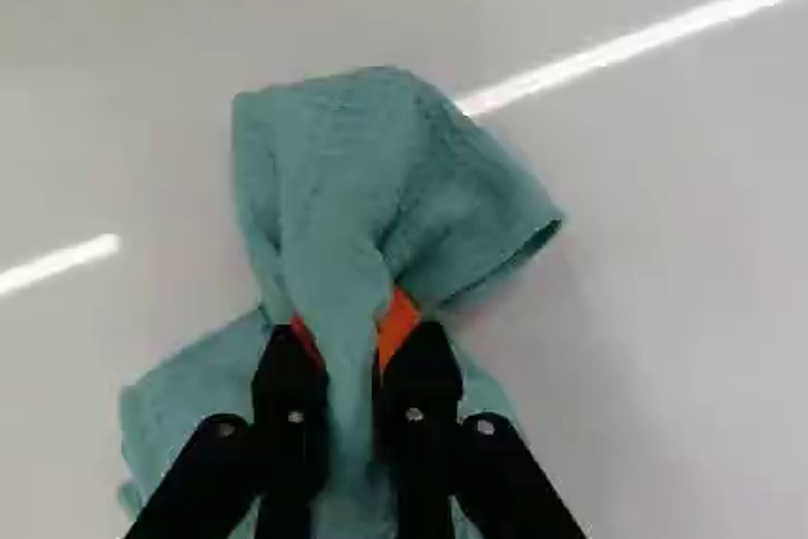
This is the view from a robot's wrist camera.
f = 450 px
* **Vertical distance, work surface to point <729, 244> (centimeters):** 0.0
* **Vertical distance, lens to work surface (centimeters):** 21.2
